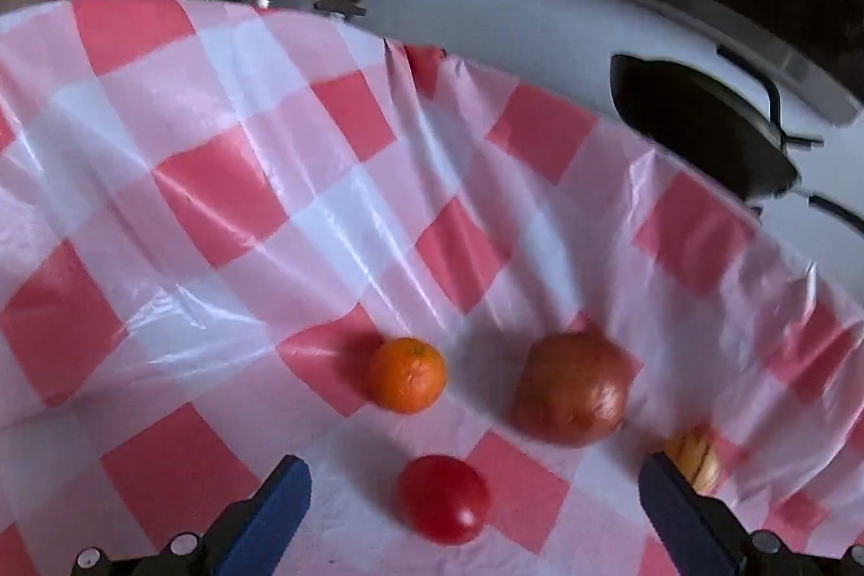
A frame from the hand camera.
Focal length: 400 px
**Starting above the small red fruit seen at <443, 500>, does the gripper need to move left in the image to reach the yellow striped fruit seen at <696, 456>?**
No

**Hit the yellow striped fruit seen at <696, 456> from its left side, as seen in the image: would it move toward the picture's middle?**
No

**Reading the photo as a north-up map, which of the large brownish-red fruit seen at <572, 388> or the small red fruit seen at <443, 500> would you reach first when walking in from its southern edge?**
The small red fruit

